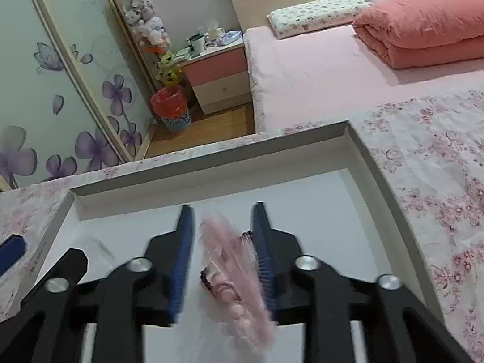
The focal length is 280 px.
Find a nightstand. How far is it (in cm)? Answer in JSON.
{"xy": [217, 74], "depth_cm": 189.9}
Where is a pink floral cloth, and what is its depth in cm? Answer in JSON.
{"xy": [448, 145], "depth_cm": 20.1}
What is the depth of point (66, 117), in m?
1.29
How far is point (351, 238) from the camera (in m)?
0.18
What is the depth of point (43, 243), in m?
0.24
